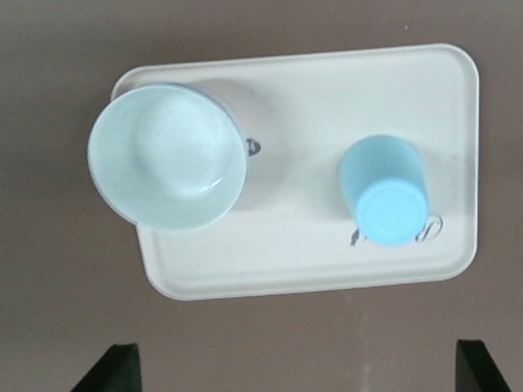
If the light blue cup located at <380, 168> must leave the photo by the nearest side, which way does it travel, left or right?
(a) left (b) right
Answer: (b)
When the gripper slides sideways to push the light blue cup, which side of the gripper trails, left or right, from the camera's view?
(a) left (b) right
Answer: (a)
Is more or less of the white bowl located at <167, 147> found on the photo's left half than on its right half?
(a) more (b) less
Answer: (a)
